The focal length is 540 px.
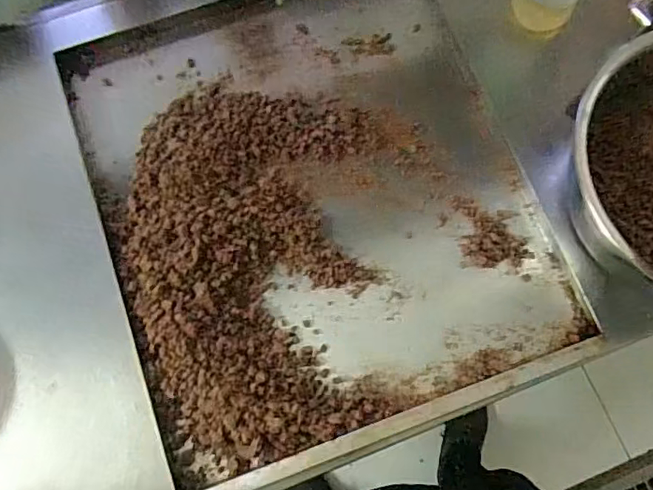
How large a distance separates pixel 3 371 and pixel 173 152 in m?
0.33

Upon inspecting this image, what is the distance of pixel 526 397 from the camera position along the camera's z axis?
4.575ft

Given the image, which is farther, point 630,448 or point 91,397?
point 630,448

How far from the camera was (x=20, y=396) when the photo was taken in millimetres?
640

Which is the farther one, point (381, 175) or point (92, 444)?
point (381, 175)

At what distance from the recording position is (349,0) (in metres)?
0.79

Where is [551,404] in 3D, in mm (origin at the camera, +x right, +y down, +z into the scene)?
(595, 421, 1413)

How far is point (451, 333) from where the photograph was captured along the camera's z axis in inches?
25.53

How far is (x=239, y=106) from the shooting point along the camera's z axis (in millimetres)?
731

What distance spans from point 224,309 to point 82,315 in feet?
0.57

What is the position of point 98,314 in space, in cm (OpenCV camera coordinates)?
(-27.2, 8.3, 64.7)

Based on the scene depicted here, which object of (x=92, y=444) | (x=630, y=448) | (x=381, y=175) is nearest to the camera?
(x=92, y=444)

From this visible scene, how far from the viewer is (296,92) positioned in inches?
29.36

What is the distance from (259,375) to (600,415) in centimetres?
119.4

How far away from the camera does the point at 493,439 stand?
1364mm

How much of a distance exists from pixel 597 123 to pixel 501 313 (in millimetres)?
252

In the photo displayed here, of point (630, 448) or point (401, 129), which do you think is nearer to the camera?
point (401, 129)

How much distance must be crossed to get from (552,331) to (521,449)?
87.2 centimetres

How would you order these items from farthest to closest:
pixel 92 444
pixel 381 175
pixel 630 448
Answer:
pixel 630 448 → pixel 381 175 → pixel 92 444

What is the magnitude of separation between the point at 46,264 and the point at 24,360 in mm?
118

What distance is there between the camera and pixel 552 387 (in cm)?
141.7

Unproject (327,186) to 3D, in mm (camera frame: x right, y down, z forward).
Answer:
(1, -76, 702)

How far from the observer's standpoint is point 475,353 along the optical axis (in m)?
0.64
